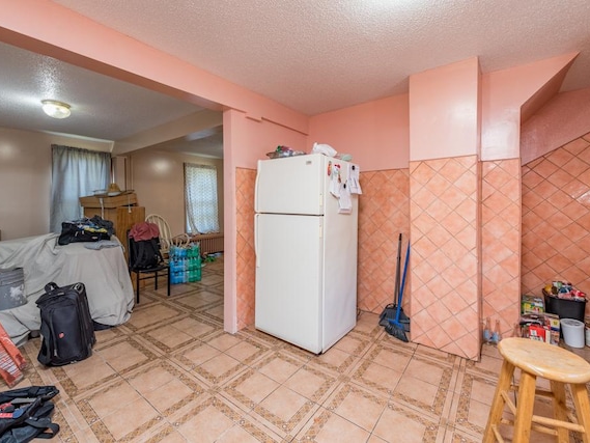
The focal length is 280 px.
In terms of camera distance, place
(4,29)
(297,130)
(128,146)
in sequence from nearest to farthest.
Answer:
1. (4,29)
2. (297,130)
3. (128,146)

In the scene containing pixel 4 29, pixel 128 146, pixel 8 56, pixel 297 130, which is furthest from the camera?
pixel 128 146

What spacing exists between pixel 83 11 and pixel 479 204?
3209mm

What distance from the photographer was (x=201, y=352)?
7.78 ft

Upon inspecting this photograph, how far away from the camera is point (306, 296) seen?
7.75ft

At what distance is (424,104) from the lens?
2.43 metres

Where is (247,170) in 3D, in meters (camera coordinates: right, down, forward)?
(-0.50, -0.52, 2.82)

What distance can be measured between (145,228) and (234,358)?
2.37 metres

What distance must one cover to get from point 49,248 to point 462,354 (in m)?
4.06

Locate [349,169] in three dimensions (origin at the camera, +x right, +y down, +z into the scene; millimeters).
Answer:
(512, -490, 2624)

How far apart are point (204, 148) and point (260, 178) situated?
11.8 ft

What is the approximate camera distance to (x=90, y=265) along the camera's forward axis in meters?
2.86

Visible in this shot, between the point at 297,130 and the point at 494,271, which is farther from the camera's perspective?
the point at 297,130

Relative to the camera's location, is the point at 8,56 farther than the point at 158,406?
Yes

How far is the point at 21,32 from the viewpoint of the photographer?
4.71ft

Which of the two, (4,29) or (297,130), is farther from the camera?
(297,130)

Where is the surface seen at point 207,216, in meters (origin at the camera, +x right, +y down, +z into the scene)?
(-2.10, -0.13, 6.55)

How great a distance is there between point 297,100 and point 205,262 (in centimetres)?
408

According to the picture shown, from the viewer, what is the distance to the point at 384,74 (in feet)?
8.09

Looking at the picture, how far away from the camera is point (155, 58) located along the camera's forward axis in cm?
203

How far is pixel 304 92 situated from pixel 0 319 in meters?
3.49

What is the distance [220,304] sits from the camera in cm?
352

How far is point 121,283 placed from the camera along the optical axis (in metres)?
3.18
